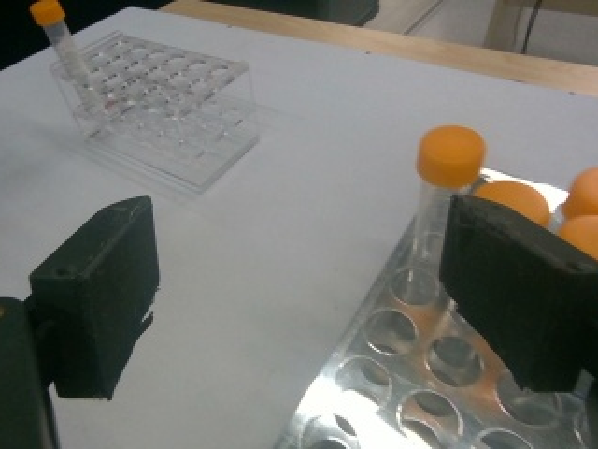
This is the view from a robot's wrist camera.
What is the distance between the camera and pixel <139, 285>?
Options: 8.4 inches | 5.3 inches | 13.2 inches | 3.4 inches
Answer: 3.4 inches
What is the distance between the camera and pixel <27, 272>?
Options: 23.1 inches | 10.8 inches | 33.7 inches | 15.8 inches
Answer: 10.8 inches
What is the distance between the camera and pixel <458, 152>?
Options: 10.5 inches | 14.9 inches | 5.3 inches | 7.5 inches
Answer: 5.3 inches
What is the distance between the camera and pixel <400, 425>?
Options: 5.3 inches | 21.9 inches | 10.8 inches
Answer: 5.3 inches
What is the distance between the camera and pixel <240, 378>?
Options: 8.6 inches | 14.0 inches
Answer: 8.6 inches
